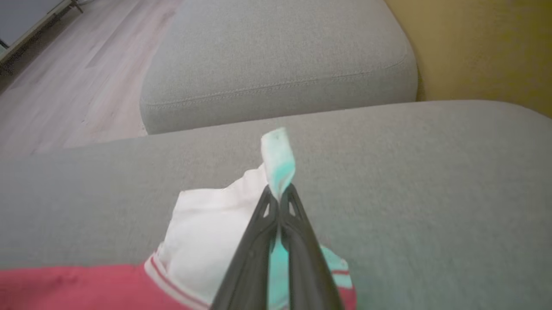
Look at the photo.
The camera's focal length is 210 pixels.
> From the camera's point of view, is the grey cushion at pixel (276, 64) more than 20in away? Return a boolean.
False
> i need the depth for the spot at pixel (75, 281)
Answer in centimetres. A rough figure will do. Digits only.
17
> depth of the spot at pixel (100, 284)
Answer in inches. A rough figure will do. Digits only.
7
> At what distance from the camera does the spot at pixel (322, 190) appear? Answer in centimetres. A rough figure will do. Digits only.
21
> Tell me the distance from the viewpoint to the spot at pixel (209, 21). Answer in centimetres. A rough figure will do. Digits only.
50
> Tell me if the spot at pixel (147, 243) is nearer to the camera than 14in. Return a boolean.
True
